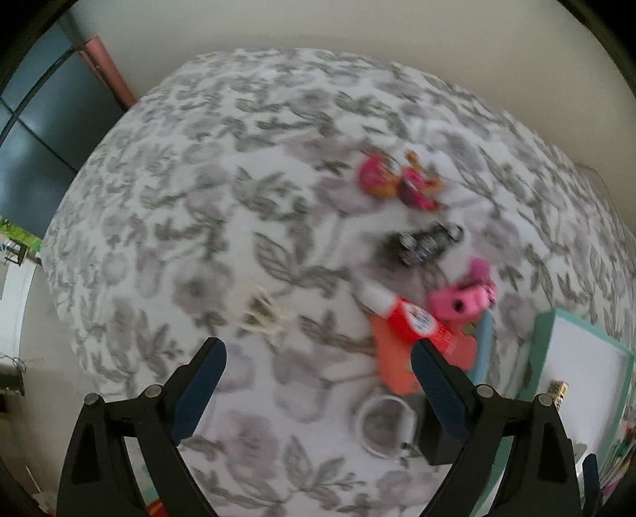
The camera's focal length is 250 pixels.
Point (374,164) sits 191 mm from the camera.
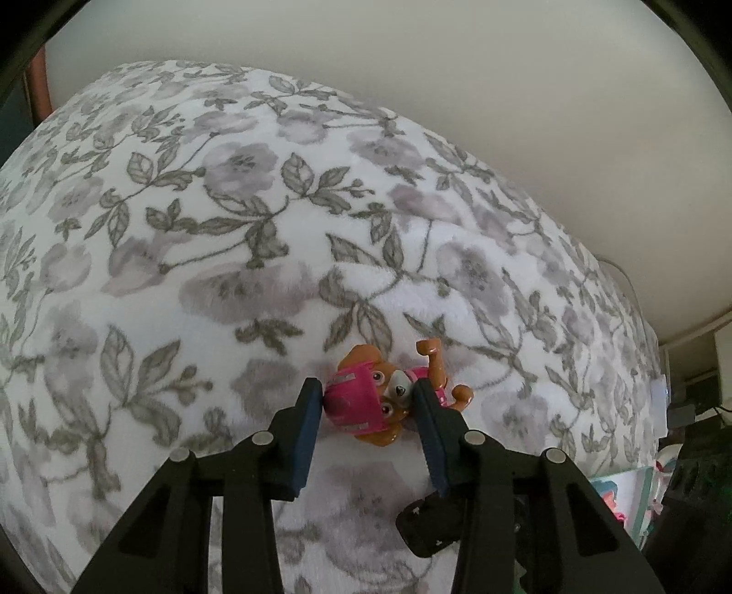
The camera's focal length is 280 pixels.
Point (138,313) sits 119 mm from the camera.
